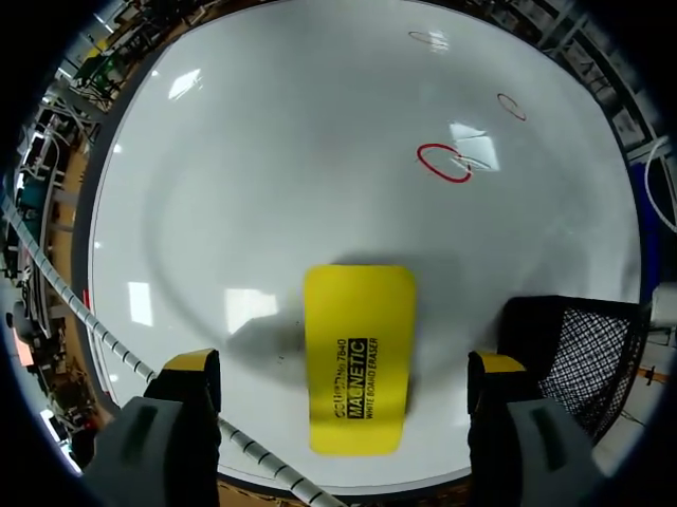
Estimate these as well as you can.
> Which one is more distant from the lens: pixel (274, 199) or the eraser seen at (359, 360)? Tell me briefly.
As for pixel (274, 199) and the eraser seen at (359, 360), the farther away is pixel (274, 199).
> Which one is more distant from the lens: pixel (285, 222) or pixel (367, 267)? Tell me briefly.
As for pixel (285, 222) and pixel (367, 267), the farther away is pixel (285, 222).
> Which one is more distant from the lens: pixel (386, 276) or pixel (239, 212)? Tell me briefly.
As for pixel (386, 276) and pixel (239, 212), the farther away is pixel (239, 212).
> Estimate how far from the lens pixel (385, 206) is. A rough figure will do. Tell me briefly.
Pixel (385, 206) sits 5 inches from the camera.
